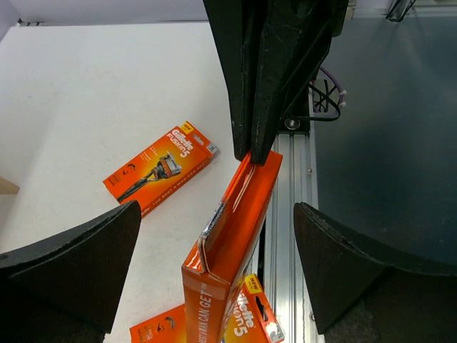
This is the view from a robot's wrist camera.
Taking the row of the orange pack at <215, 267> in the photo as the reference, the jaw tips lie above it.
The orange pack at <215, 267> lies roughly 3.4 cm from the fingertips.
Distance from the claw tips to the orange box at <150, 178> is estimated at 38.0 cm.
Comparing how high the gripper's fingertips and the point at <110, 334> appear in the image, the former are higher.
